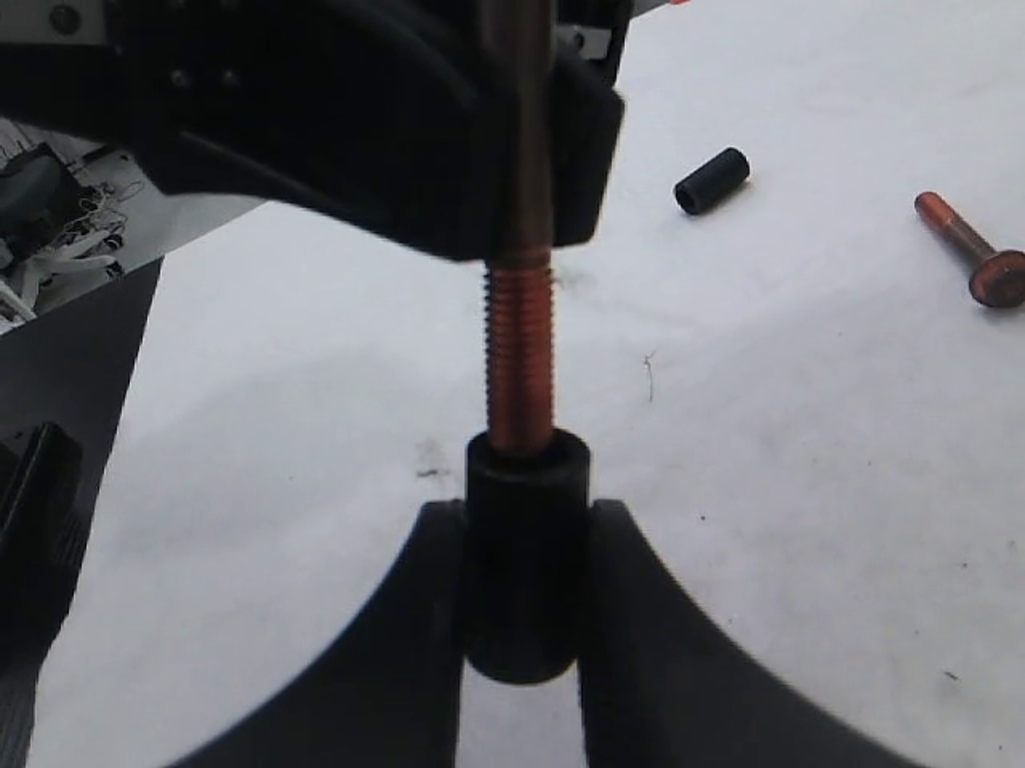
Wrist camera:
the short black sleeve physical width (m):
0.02
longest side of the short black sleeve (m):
0.04
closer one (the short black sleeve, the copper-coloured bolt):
copper-coloured bolt
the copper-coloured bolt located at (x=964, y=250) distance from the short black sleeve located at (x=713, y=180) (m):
0.12
